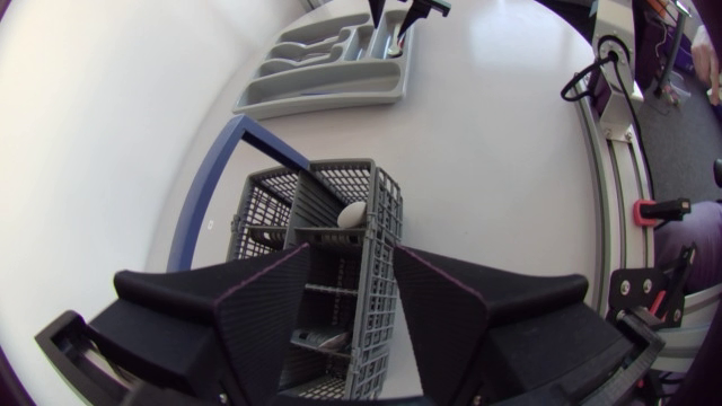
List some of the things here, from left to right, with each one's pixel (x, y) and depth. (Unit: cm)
blue plastic handle: [244, 128], 16.5 cm
gray cutlery tray: [335, 62], 42.4 cm
gray plastic cutlery basket: [351, 285], 28.0 cm

